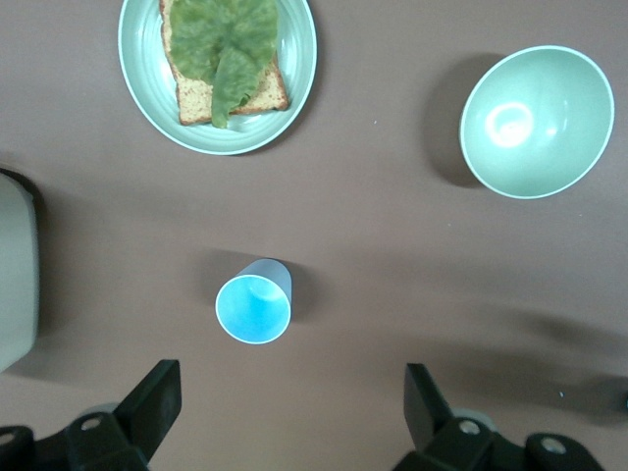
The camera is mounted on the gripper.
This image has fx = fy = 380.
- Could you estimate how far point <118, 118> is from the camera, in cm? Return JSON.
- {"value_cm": 42.2}
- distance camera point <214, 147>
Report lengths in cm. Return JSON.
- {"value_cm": 40.7}
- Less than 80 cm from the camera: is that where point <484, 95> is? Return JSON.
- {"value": true}
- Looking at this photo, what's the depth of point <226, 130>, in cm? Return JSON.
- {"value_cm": 41.3}
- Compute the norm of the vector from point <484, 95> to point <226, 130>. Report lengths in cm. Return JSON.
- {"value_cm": 26.7}
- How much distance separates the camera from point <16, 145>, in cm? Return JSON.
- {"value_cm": 43.7}
